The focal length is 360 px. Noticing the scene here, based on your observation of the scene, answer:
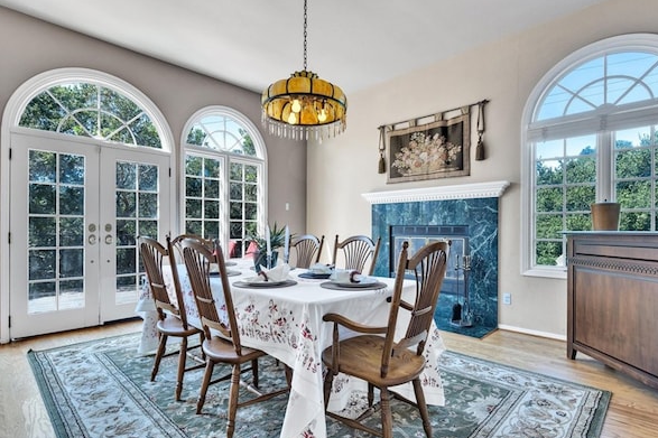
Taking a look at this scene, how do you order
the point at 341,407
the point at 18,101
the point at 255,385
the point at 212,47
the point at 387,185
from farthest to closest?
the point at 387,185, the point at 212,47, the point at 18,101, the point at 255,385, the point at 341,407

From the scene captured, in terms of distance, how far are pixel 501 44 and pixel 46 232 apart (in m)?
4.97

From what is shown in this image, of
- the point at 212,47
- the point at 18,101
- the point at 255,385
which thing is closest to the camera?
the point at 255,385

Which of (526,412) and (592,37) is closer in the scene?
(526,412)

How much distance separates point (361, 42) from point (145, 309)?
3.29 m

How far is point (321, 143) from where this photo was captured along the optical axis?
5774 millimetres

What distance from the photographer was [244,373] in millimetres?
2515

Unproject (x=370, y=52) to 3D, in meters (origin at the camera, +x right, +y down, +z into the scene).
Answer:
(0.46, -1.86, 4.11)

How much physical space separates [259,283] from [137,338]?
205 centimetres

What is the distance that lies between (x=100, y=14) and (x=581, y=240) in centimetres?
458

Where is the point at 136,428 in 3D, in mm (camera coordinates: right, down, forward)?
(-999, 1085, 1845)

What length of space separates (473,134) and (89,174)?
4117mm

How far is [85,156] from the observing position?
3722 millimetres

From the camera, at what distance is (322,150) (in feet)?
18.9

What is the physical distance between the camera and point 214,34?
3.70m

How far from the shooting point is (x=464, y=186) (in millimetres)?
4022

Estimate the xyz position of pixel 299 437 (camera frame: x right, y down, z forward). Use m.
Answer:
(-0.13, 0.93, 1.54)

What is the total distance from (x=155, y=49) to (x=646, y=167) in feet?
16.1

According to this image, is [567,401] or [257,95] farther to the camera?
[257,95]

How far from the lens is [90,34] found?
12.2ft

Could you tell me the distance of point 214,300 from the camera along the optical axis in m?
2.03

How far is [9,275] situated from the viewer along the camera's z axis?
10.7ft
